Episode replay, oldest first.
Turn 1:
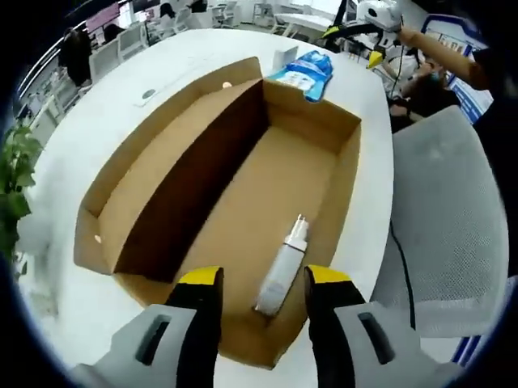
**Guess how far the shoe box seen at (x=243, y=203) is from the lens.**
Approximately 21.8 cm

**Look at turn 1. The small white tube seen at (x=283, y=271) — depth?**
Approximately 16.4 cm

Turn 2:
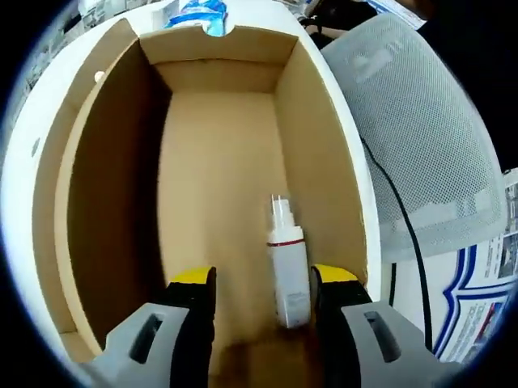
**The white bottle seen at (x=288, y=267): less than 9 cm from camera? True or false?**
False

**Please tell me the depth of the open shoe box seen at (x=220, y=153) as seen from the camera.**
Approximately 15.7 cm

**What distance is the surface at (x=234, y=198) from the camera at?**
Approximately 15.1 cm

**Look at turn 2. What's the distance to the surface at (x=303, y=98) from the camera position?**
Approximately 12.3 cm

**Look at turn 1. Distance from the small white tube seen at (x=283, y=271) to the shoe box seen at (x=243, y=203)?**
Approximately 9.9 cm

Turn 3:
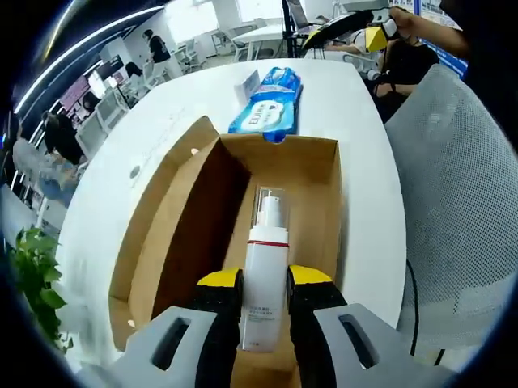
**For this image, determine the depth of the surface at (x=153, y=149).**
Approximately 39.1 cm

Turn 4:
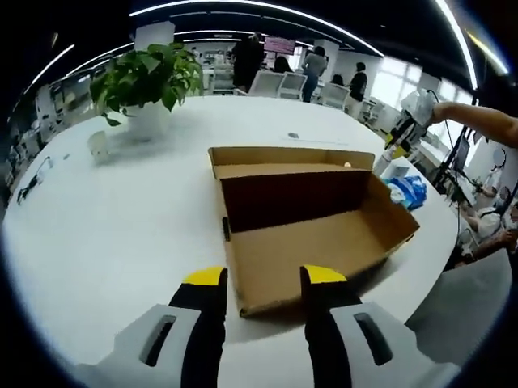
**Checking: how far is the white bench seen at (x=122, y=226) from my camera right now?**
Approximately 21.4 cm

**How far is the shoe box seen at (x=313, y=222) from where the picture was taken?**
Approximately 28.9 cm

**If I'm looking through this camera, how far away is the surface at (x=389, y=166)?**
Approximately 44.0 cm

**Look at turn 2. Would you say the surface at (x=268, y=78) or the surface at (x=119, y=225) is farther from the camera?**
The surface at (x=268, y=78)

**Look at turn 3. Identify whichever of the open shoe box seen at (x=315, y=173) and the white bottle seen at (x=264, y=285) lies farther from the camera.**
The open shoe box

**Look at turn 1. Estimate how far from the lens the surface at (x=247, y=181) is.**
Approximately 23.2 cm

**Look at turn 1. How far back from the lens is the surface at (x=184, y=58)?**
Approximately 40.0 cm

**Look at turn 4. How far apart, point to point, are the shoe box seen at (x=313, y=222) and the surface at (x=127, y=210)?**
Approximately 34.3 cm

